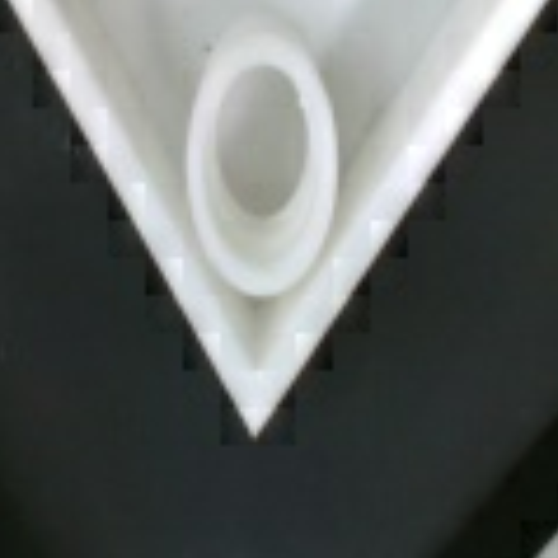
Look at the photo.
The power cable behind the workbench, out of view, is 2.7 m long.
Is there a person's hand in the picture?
No, there isn't.
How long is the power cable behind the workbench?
2.7 m
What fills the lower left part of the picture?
A plain dark surface
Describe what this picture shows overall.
A white, tray-like object with raised edges comes to a sharp point near the bottom of the picture. An oval white ring sits inside it, close to the point. The surface around it is dark and plain.
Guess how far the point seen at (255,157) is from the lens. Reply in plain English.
It's roughly 18.6 centimeters from the lens.
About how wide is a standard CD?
A standard CD is about 12 centimetres across.
